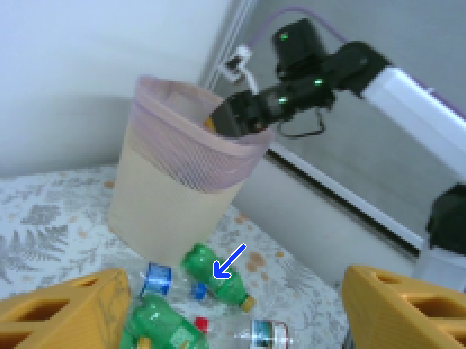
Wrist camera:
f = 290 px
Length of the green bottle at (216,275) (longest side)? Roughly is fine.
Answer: ~6 inches
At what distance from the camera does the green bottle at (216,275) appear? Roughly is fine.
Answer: ~21 inches
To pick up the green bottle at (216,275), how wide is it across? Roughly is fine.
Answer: ~2 inches
